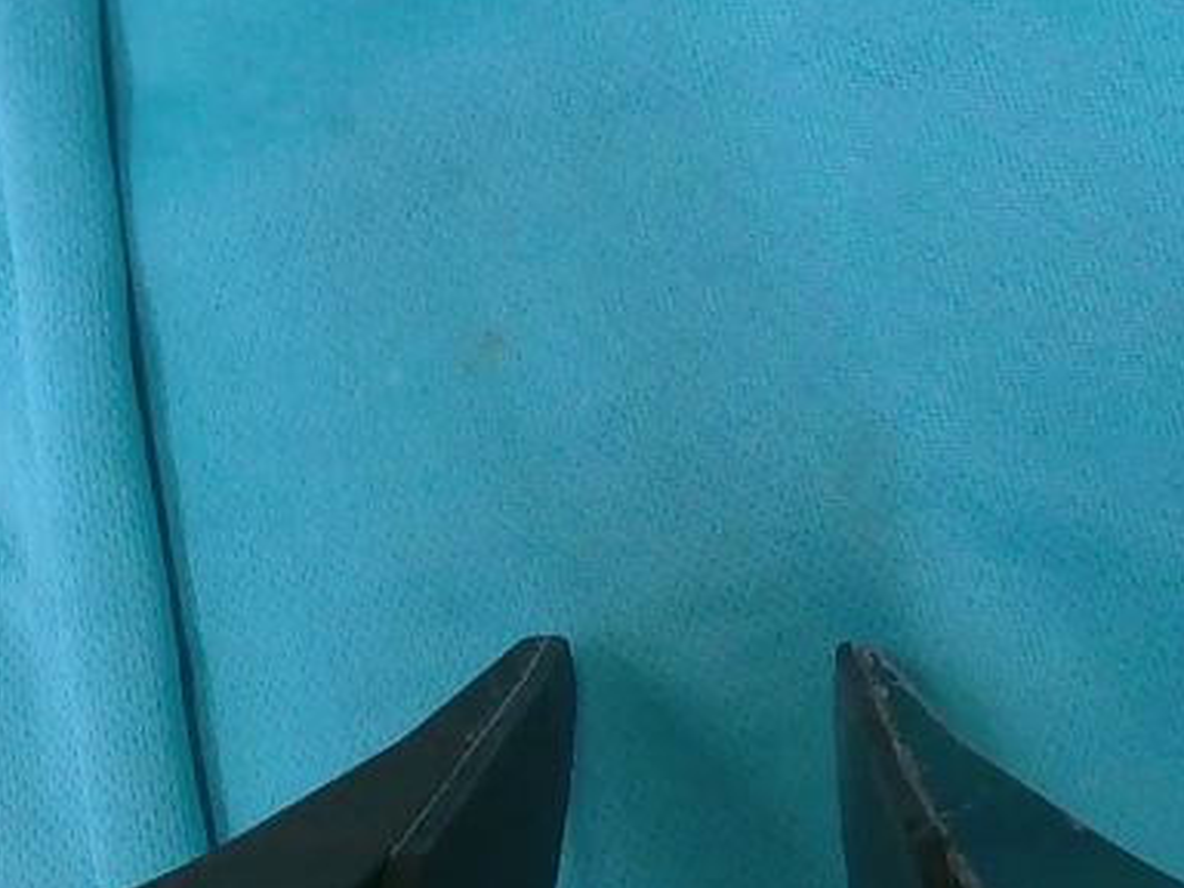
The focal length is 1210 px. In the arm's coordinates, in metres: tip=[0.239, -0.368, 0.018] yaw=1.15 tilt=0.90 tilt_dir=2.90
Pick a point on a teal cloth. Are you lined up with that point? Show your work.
Teal cloth: at (1068, 211)
Spot straight below the gripper: (713, 662)
Error right in the image ~ 0.045 m
Error up in the image ~ 0.056 m
Image right, in the arm's axes = (cos(yaw), sin(yaw)) = (cos(1.15), sin(1.15)) = (0.408, 0.913)
Image up, in the arm's axes = (-sin(yaw), cos(yaw)) = (-0.913, 0.408)
Move = error right * image right + error up * image up = 0.045 * (0.408, 0.913) + 0.056 * (-0.913, 0.408) = (-0.033, 0.064) m
Goal = tip + move = (0.239, -0.368) + (-0.033, 0.064) = (0.206, -0.304) m
Length of the move = sqrt((-0.033)**2 + 0.064**2) = 0.072 m
Lined up (within 0.02 m)? 0.072 >= 0.02, so no
